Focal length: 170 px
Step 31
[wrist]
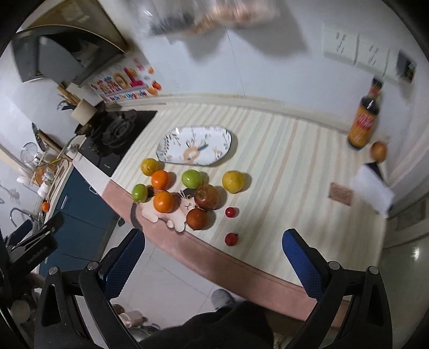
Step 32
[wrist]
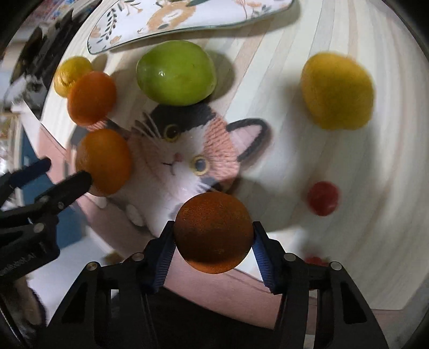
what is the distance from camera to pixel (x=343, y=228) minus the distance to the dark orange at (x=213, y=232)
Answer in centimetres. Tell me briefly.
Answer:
Just about 2 centimeters.
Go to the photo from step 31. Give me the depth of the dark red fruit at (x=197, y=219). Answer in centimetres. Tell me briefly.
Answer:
39 centimeters, roughly.
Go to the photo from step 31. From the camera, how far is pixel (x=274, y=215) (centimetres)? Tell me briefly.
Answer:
Close to 38 centimeters.
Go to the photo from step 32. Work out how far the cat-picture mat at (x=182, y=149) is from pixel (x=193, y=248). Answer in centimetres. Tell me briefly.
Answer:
Somewhere around 8 centimeters.
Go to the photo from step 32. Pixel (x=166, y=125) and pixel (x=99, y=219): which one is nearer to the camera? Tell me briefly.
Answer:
Should be pixel (x=166, y=125).
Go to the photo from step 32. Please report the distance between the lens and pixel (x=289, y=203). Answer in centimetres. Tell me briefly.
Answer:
12 centimeters.
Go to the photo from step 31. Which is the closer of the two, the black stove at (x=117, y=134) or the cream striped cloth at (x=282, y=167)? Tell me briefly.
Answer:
Going with the cream striped cloth.
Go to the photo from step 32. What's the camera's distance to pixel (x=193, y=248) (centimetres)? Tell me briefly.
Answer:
Its depth is about 9 centimeters.
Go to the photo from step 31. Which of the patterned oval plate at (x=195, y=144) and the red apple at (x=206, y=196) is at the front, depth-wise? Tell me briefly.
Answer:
Going with the red apple.
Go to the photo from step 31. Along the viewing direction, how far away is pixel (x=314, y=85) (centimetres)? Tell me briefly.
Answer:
Roughly 35 centimeters.
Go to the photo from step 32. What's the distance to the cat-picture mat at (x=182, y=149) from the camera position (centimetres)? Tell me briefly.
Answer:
About 14 centimeters.
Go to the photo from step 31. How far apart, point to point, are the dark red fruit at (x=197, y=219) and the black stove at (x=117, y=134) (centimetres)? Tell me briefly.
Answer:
About 69 centimeters.
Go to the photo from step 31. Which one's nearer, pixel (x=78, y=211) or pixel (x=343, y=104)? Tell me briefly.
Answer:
Pixel (x=343, y=104) sits closer.
